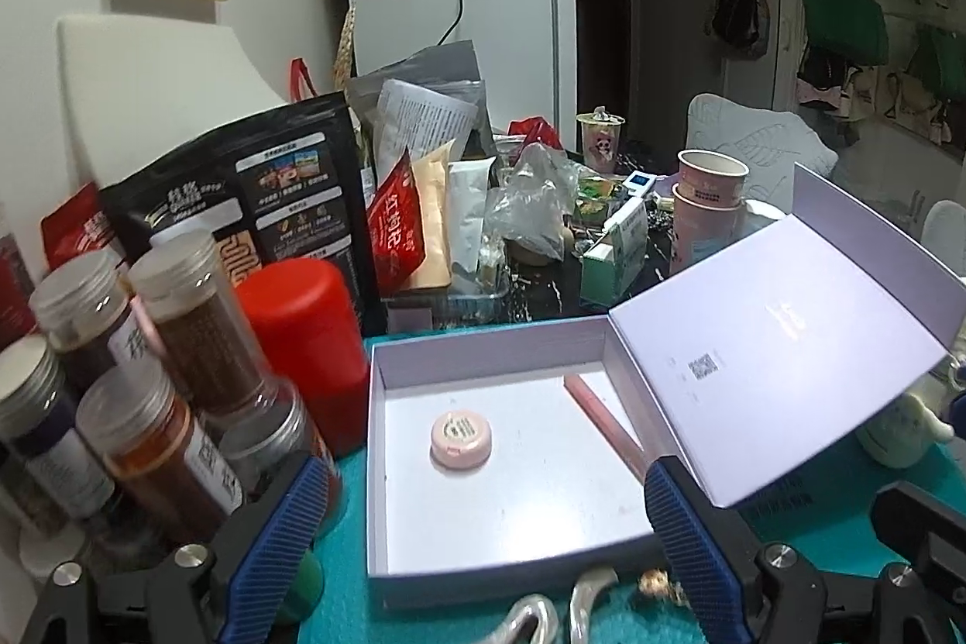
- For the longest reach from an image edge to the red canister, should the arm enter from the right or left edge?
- right
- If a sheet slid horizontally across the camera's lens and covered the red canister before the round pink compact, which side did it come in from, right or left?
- left
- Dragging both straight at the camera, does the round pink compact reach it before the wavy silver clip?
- no
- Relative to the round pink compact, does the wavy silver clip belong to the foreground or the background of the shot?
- the foreground
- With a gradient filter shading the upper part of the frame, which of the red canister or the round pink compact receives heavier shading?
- the red canister
